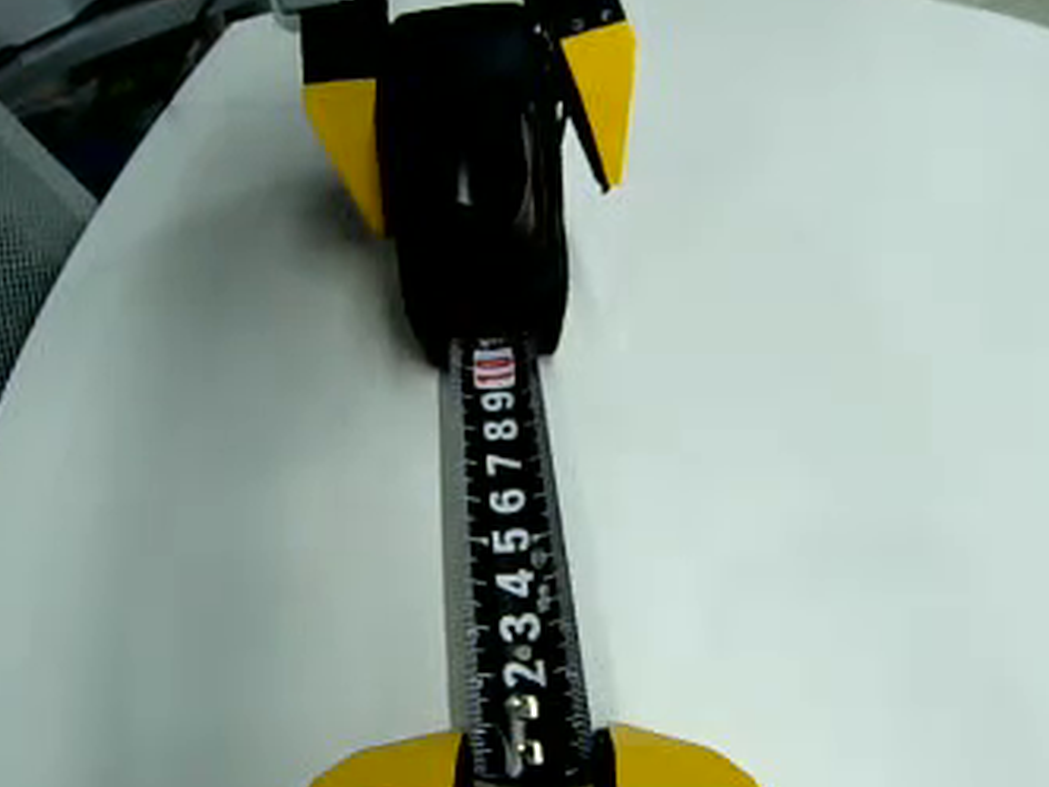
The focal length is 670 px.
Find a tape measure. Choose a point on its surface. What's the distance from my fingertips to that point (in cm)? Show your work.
Where the fingertips would meet: at (558, 705), depth ≈ 12.5 cm
Tape measure: at (522, 709), depth ≈ 11.7 cm
Ahead = object depth - fingertip depth = 11.7 - 12.5 = -0.8 cm
Right of the fingertips ≈ -0.7 cm
Down from the fingertips ≈ -0.4 cm
Distance = √(ahead² + right² + down²) = √((-0.8)² + (-0.7)² + (-0.4)²) = 1.1 cm
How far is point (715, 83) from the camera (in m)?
0.296
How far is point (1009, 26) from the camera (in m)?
0.399
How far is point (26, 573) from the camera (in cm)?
14.4
